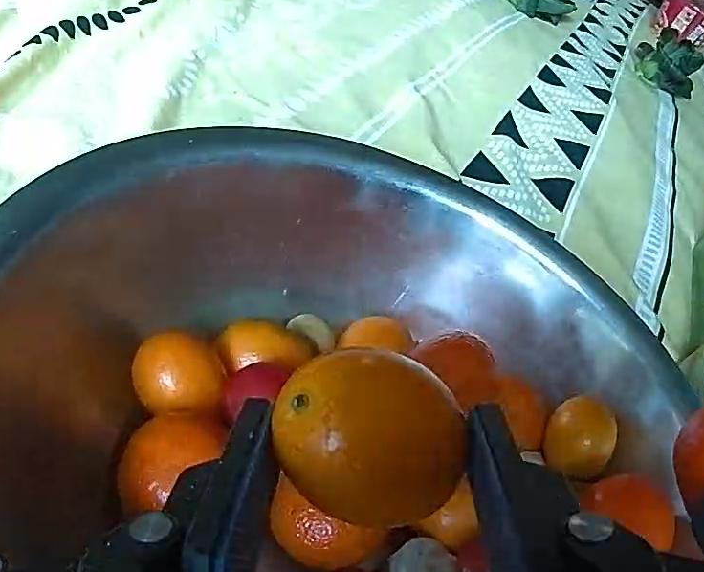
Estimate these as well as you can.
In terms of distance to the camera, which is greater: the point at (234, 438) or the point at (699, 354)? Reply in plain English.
Farther: the point at (699, 354)
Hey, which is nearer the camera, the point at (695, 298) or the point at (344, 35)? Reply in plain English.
The point at (695, 298), I think.
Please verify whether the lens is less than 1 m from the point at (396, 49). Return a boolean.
True
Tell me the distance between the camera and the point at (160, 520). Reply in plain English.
Its depth is about 0.080 m.
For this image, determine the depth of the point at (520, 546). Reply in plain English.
About 0.076 m.
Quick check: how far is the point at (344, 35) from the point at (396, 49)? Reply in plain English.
Close to 0.048 m.
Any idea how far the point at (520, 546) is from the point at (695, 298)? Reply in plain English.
About 0.402 m apart.
